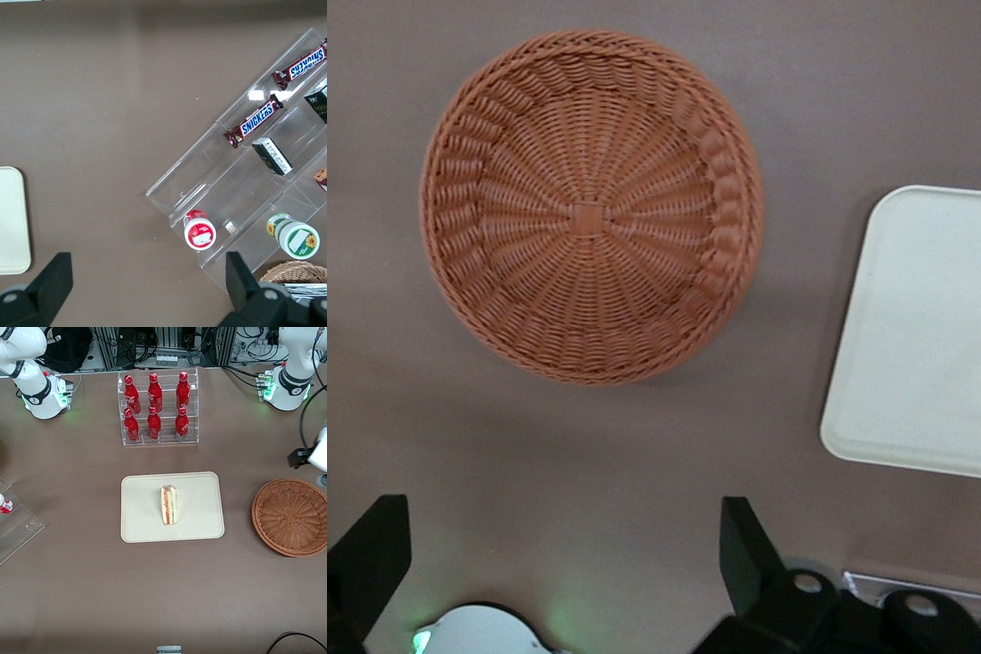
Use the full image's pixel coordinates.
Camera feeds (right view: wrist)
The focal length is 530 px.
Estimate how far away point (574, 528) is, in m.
0.606
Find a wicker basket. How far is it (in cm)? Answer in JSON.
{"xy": [593, 205], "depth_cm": 47.6}
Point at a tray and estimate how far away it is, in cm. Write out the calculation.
Location: (932, 329)
Endpoints: (928, 471), (956, 189)
Span in pixels = √((956 − 928)² + (471 − 189)²) = 283 px
Actual span ≈ 27.2 cm
Distance from the camera = focal length × actual span ÷ span in pixels = 530 × 27.2 ÷ 283 = 50.9 cm
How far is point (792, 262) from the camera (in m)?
0.483
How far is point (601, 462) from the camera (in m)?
0.575
